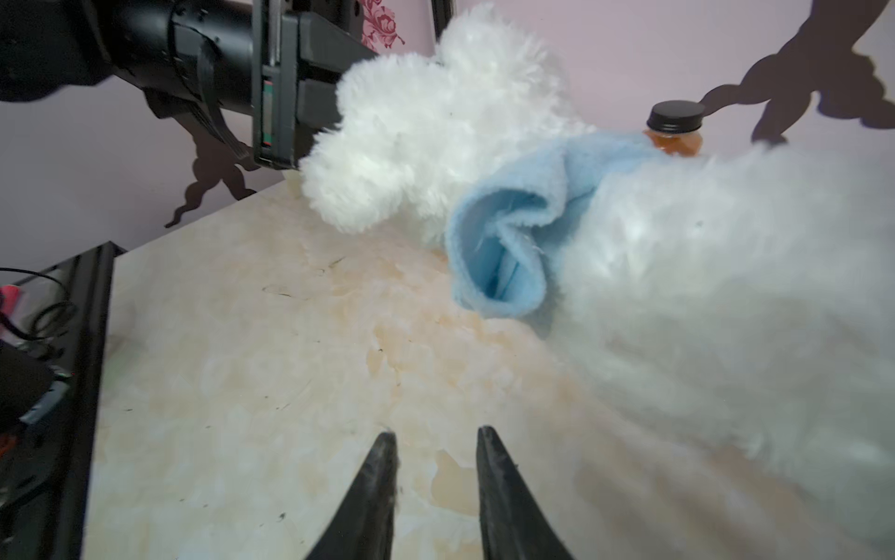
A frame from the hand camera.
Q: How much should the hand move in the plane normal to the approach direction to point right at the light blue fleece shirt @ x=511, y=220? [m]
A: 0.023 meters to the right; 0.058 meters up
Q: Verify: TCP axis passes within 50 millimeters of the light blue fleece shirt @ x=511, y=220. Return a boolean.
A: false
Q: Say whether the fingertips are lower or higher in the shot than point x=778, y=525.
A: higher
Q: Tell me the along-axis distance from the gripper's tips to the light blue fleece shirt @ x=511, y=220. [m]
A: about 0.024 meters
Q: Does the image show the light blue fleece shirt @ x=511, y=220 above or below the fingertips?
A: above
